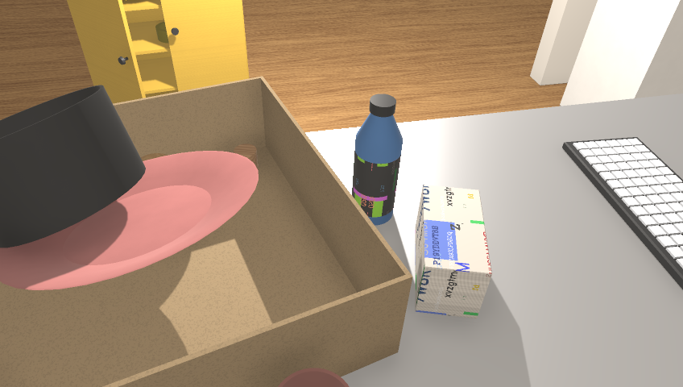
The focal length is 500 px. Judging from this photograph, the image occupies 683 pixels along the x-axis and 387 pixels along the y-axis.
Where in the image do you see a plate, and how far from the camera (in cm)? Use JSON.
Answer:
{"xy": [138, 223], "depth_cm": 51.4}

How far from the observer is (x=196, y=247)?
2.023 ft

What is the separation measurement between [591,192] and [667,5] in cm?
146.7

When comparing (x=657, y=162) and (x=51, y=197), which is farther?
(x=657, y=162)

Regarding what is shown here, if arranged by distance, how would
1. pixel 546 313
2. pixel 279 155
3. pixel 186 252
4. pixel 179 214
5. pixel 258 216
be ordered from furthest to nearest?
1. pixel 279 155
2. pixel 258 216
3. pixel 186 252
4. pixel 546 313
5. pixel 179 214

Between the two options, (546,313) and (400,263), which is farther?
(546,313)

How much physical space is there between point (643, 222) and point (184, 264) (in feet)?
1.929

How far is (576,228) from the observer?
672 mm

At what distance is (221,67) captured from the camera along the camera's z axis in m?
2.060

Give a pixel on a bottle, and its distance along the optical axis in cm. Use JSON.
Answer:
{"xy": [378, 160], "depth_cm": 59.2}

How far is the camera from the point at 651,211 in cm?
67.7

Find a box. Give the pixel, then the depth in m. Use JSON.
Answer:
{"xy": [450, 252], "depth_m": 0.527}

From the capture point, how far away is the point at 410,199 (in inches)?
27.73

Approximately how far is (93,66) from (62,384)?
1.660m

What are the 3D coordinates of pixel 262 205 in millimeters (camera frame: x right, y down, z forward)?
(-106, 16, 680)

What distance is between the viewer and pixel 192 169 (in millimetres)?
596

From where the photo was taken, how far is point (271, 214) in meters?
0.667

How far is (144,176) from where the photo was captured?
0.604 metres

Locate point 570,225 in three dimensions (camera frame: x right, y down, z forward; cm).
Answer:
(30.8, 4.3, 67.6)

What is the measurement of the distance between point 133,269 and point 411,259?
0.333m
